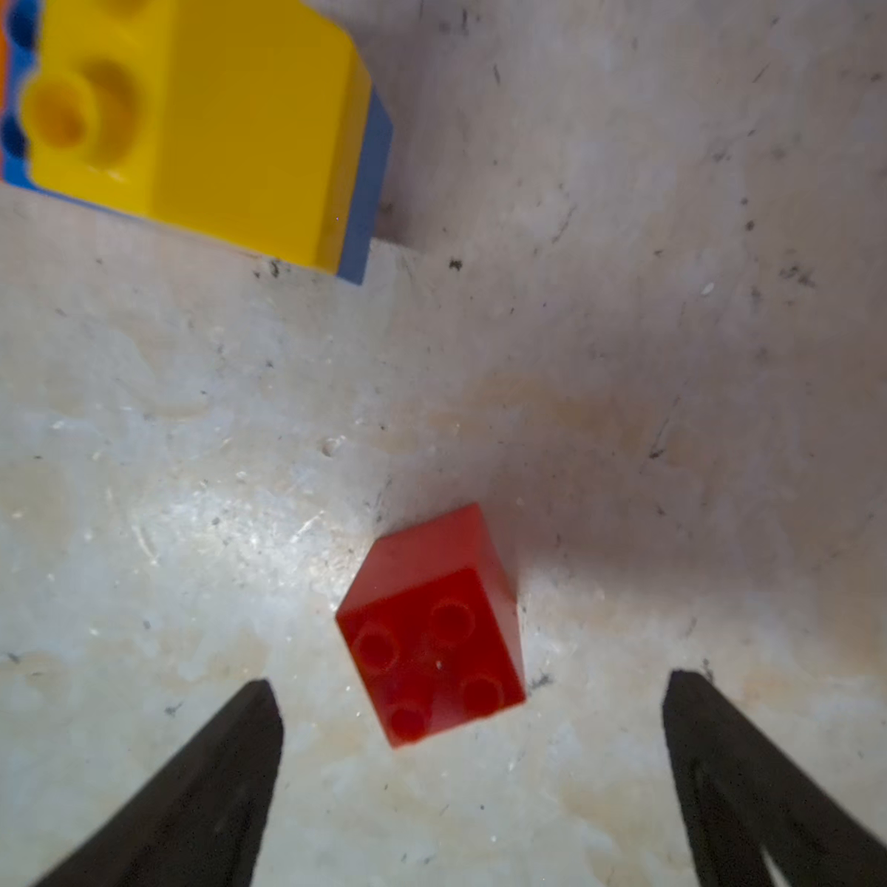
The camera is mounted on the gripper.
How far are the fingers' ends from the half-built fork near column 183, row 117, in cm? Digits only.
10

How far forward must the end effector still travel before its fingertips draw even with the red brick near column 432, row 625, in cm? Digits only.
1

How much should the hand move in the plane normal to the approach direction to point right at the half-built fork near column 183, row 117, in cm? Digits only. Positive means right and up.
(-4, 9)

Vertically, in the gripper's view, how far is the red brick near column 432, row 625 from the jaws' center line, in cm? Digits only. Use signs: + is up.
1

